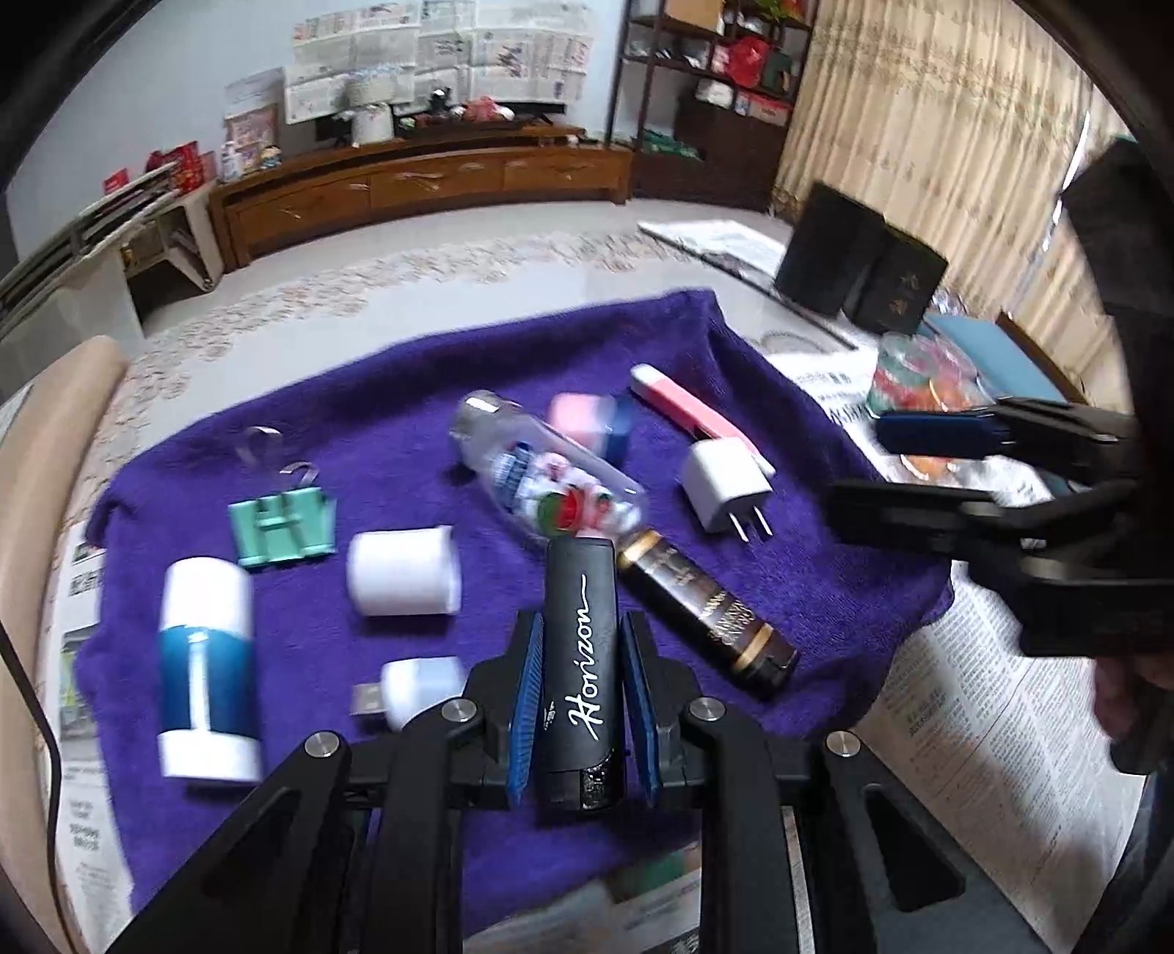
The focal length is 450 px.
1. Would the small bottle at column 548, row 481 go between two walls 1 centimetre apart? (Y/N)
N
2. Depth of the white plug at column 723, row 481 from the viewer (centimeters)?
~16.3 centimetres
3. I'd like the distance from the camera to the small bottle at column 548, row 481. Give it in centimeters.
~14.9 centimetres
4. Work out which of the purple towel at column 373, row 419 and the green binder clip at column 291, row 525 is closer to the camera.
the green binder clip
